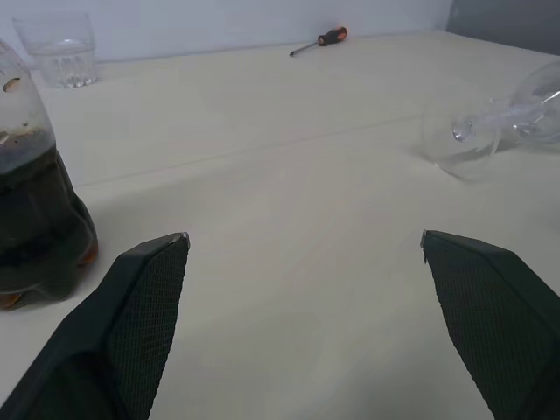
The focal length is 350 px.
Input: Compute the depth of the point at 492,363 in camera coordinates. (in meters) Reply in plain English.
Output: 0.07m from the camera.
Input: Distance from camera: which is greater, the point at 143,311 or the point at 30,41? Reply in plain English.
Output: The point at 30,41 is the farther one.
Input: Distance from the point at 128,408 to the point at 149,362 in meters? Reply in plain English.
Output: I get 0.01m.
